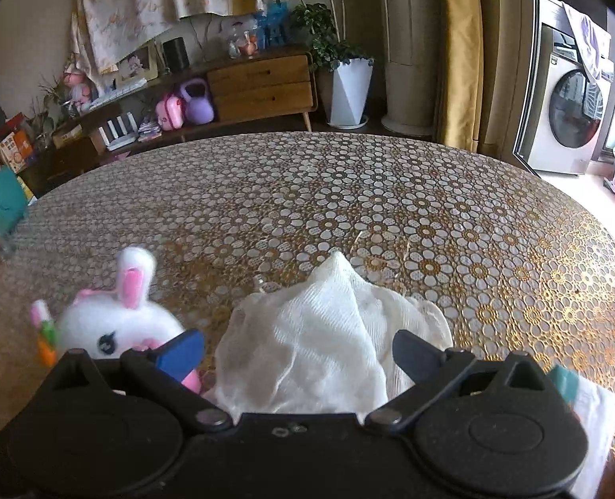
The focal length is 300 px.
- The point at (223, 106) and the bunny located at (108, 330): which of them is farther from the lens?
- the point at (223, 106)
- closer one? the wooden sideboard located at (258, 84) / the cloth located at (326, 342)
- the cloth
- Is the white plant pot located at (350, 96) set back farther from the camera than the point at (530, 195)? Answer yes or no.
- yes
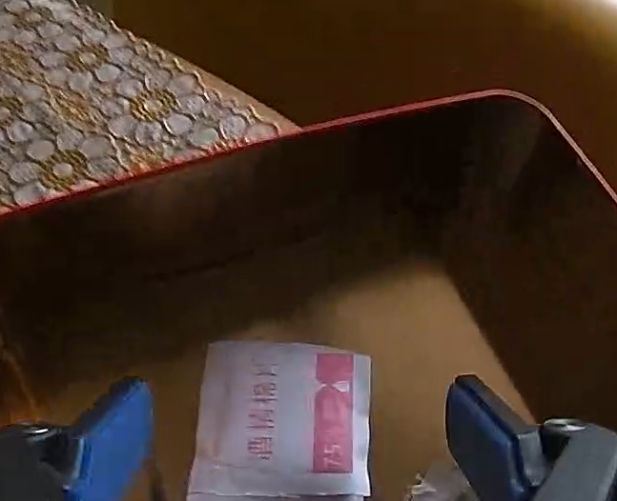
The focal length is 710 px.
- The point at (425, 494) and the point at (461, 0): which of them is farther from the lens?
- the point at (461, 0)
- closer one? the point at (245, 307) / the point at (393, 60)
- the point at (245, 307)
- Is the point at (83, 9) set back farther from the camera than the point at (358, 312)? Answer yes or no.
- yes
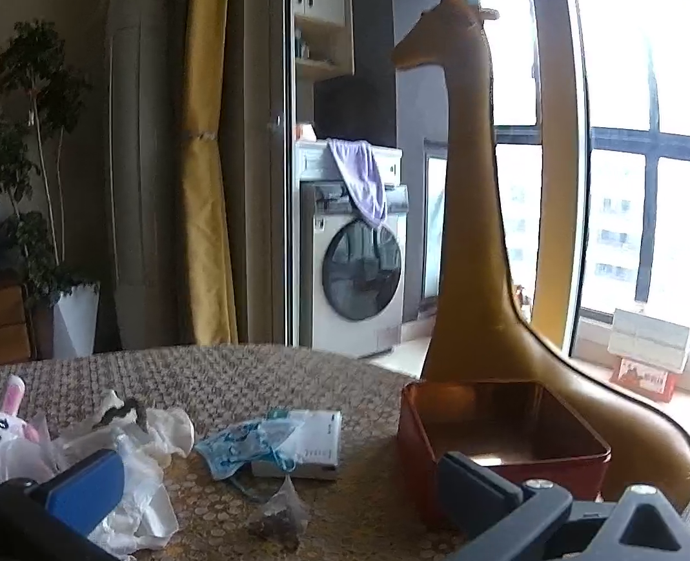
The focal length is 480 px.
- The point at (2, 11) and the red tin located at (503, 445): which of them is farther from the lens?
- the point at (2, 11)
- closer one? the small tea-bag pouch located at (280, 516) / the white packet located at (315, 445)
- the small tea-bag pouch
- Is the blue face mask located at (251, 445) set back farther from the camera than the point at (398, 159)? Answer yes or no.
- no
